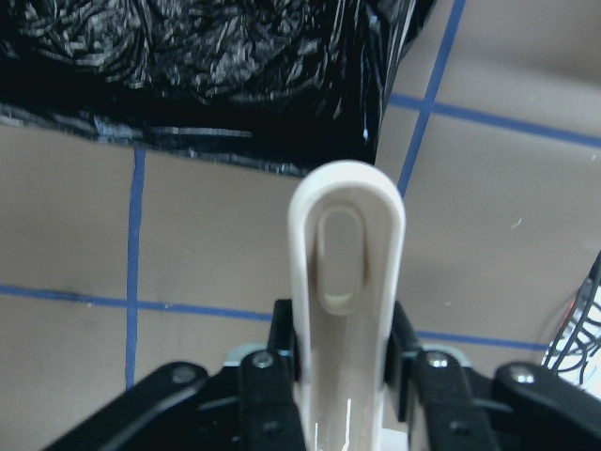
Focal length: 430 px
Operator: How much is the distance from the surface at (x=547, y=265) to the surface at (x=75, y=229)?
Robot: approx 0.450m
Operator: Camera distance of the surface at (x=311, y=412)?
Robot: 0.163m from the camera.
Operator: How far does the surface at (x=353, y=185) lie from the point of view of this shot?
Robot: Its depth is about 0.124m.
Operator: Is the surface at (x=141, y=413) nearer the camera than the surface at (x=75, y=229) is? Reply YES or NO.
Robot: YES
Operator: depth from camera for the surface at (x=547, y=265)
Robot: It's 0.434m away.
